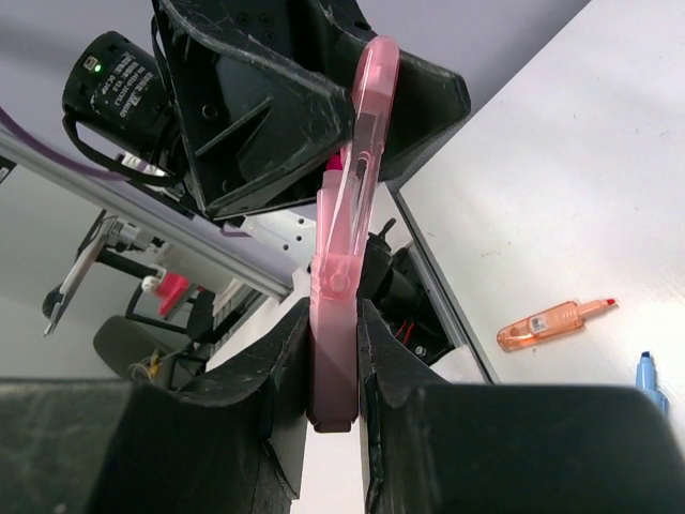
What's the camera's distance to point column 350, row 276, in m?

Maybe 0.118m.

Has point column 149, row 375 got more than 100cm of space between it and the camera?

yes

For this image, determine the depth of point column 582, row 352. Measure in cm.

The depth is 36.8cm.

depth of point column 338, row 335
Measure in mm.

Looks like 114mm.

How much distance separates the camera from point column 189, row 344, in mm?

That's 2738mm.

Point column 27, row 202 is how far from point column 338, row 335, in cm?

The distance is about 247.6cm.

